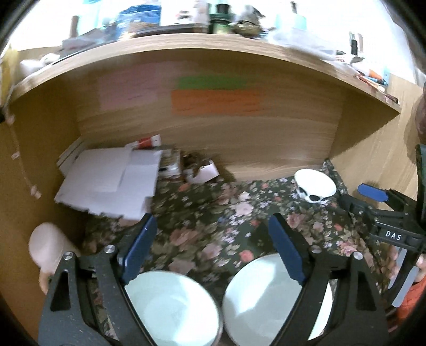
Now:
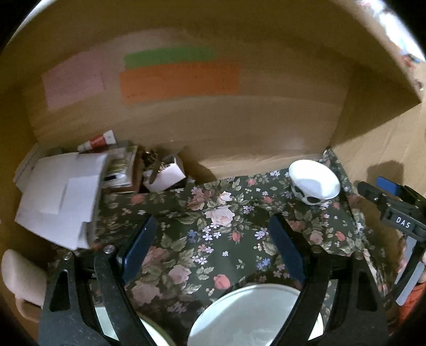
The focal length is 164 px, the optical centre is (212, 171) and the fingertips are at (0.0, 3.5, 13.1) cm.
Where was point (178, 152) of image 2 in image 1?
[210, 157]
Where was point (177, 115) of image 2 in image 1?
[213, 129]
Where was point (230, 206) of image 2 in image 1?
[249, 202]
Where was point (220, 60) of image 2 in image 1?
[248, 90]
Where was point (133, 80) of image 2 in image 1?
[182, 98]
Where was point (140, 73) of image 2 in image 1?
[189, 94]
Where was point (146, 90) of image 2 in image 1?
[192, 107]
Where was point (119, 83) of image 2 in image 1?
[170, 99]
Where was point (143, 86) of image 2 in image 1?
[190, 104]
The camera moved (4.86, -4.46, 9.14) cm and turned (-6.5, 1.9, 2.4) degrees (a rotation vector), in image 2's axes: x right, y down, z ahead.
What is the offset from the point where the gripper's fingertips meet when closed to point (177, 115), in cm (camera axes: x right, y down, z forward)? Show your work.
Match in image 1: (213, 129)
Lens distortion: too large to triangulate
Depth: about 28.1 cm
Right of the camera: about -6.5 cm
Down from the camera: about -10.2 cm
Offset = (right, down, depth) - fingertips = (-6.5, -10.2, 28.1) - (0.0, 3.5, 13.1) = (-6.5, -13.7, 15.0) cm
Between the fingers? no
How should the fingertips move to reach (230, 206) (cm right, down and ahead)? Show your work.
Match in image 1: (249, 202)
Lens distortion: small
Without the rotation = (249, 202) rotated by (6.5, -1.9, -2.4) degrees = (244, 181)
Shift in y = 181 - 206 = -25 px
Pixels from centre = 181 - 171 = 10 px
Depth = (focal length * move down - pixels from centre * move ahead) / shift = (164 * (-4.46) - 10 * 9.14) / (-25) = (-731.44 - 91.4) / (-25) = -822.84 / (-25) = 32.9 cm
Right of the camera: about 3.6 cm
Down from the camera: about 7.2 cm
Offset = (right, down, depth) - fingertips = (3.6, 7.2, 32.9) - (0.0, 3.5, 13.1) = (3.6, 3.7, 19.8) cm
Between the fingers? no
